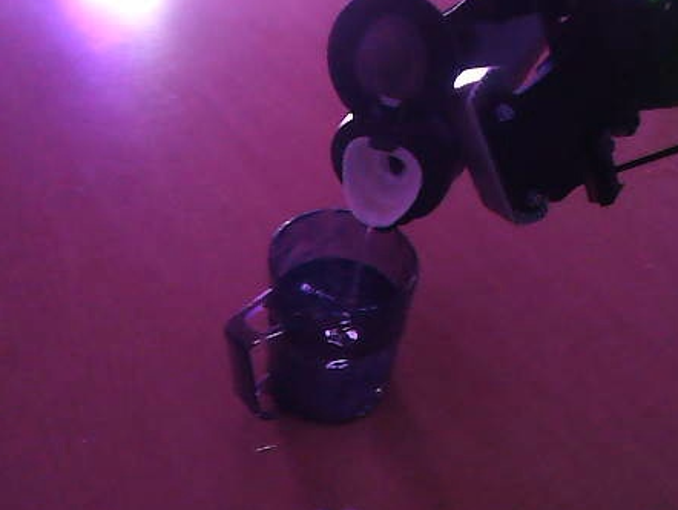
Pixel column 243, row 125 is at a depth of 61.9 centimeters.
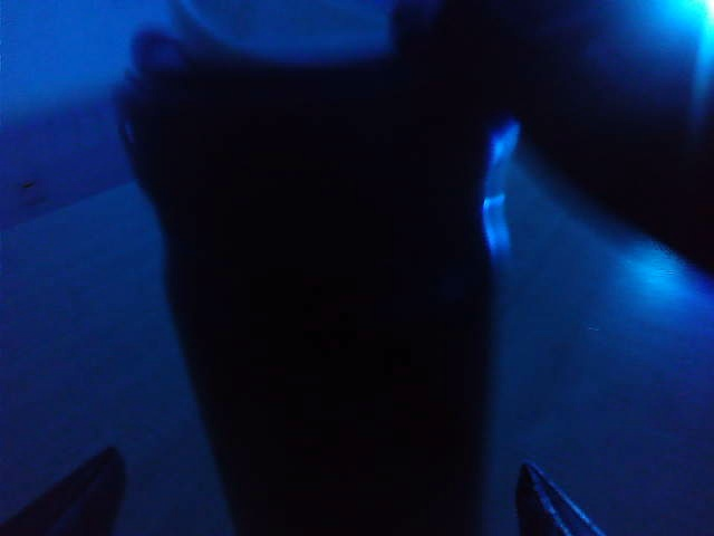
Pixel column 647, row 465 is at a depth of 24.3 centimeters.
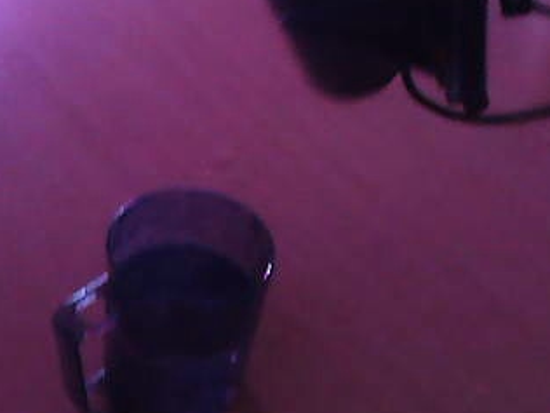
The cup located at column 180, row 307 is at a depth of 34.0 centimeters.
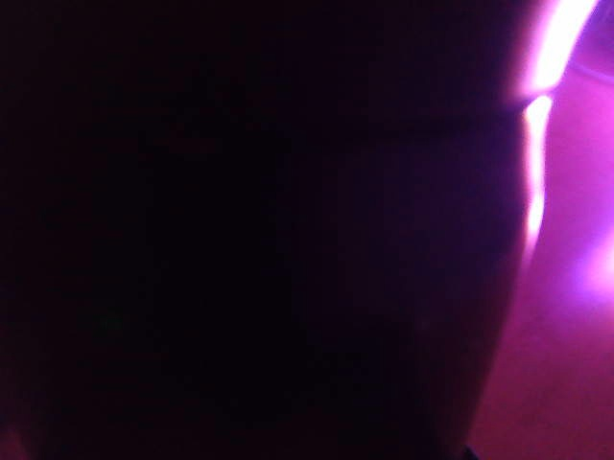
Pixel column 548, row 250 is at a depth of 50.7 centimeters.
